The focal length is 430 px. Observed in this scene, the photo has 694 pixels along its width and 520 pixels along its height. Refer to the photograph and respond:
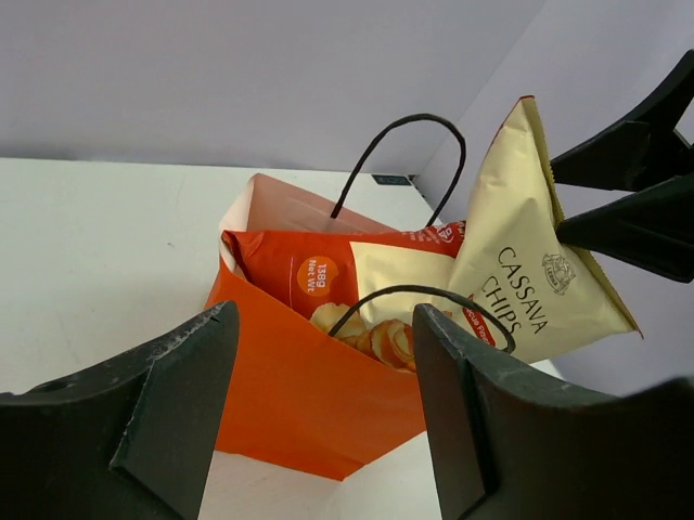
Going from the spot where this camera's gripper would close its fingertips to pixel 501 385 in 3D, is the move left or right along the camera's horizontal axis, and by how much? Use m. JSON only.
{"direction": "right", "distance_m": 0.034}

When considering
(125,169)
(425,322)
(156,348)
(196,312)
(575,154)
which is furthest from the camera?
(125,169)

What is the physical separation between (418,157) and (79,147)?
68.4cm

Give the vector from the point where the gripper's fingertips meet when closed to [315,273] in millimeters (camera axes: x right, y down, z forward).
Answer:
(-10, -11, 126)

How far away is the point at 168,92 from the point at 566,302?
1.911 ft

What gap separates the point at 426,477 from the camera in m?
0.523

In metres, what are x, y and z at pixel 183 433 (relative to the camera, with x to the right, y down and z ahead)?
(-0.037, 0.040, 0.100)

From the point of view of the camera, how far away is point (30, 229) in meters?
0.507

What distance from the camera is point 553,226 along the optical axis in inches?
10.26

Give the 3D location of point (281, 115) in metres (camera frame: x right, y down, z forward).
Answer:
(-0.098, -0.255, 0.728)

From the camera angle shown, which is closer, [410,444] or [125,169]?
[410,444]

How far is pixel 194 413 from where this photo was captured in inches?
4.24

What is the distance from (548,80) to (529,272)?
699mm

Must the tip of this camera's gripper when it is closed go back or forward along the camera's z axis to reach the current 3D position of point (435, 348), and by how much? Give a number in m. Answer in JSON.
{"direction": "back", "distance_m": 0.037}

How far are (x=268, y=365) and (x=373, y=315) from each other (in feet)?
0.310

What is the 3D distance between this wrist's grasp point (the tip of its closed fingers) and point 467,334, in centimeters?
5.5

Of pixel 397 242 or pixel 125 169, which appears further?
pixel 125 169

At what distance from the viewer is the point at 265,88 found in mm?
673

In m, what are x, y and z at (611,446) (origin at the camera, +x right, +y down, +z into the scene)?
(0.029, 0.020, 0.045)

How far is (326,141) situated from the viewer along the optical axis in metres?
0.825

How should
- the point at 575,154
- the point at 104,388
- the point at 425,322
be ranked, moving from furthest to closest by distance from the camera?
the point at 575,154, the point at 425,322, the point at 104,388

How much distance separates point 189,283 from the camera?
55.7 cm

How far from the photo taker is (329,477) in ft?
1.535

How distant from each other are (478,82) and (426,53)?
0.183 metres

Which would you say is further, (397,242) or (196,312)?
(196,312)

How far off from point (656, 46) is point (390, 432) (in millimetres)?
731

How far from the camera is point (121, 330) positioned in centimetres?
47.6
